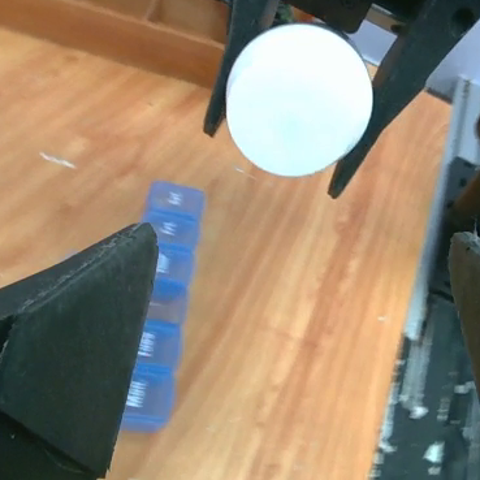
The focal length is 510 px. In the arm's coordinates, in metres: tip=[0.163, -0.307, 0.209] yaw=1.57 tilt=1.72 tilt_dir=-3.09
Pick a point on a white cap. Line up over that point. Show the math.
White cap: at (298, 82)
Going straight down, the gripper lands at: (193, 467)
Gap right in the image: about -0.011 m, ignoring height (the point only appears right of the landing spot because of the viewpoint)
Gap up in the image: about 0.027 m
Image right, in the arm's axes = (cos(yaw), sin(yaw)) = (cos(1.57), sin(1.57)) = (0.001, 1.000)
Image up, in the arm's axes = (-sin(yaw), cos(yaw)) = (-1.000, 0.001)
Move = gap right * image right + gap up * image up = -0.011 * (0.001, 1.000) + 0.027 * (-1.000, 0.001) = (-0.027, -0.011) m
New position = tip + move = (0.163, -0.307) + (-0.027, -0.011) = (0.136, -0.318) m
Distance to move = sqrt((-0.027)^2 + (-0.011)^2) = 0.029 m
Lined up before the move (within 0.02 m)? 0.029 >= 0.02, so no
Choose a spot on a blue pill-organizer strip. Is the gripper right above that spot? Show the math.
Blue pill-organizer strip: at (173, 208)
Going straight down, the gripper lands at: (193, 467)
Gap right in the image: about -0.047 m
Gap up in the image: about 0.155 m
Image right, in the arm's axes = (cos(yaw), sin(yaw)) = (cos(1.57), sin(1.57)) = (0.001, 1.000)
Image up, in the arm's axes = (-sin(yaw), cos(yaw)) = (-1.000, 0.001)
Move = gap right * image right + gap up * image up = -0.047 * (0.001, 1.000) + 0.155 * (-1.000, 0.001) = (-0.155, -0.047) m
New position = tip + move = (0.163, -0.307) + (-0.155, -0.047) = (0.008, -0.354) m
Distance to move = sqrt((-0.155)^2 + (-0.047)^2) = 0.162 m
Lined up (within 0.02 m)? 0.162 >= 0.02, so no
